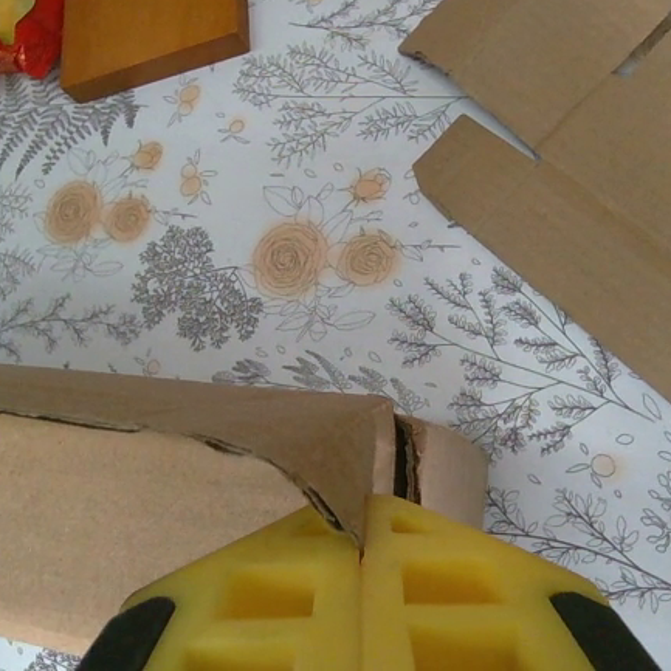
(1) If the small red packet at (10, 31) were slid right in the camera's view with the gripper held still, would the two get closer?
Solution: Yes
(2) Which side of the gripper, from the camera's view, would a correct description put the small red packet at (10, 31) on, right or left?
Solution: Left
